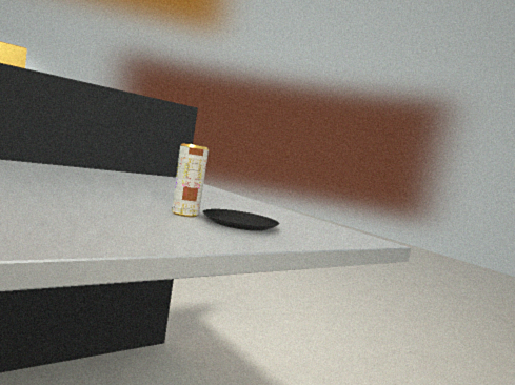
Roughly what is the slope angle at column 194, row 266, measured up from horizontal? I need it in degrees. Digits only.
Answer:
90
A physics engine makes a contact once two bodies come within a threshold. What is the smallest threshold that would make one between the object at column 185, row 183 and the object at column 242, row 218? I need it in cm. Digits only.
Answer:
0.8
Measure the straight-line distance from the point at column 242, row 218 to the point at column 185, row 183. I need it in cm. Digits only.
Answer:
14.6
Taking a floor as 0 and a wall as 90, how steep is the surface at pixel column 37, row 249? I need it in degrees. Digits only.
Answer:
0
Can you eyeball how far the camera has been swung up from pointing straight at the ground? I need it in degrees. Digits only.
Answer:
85
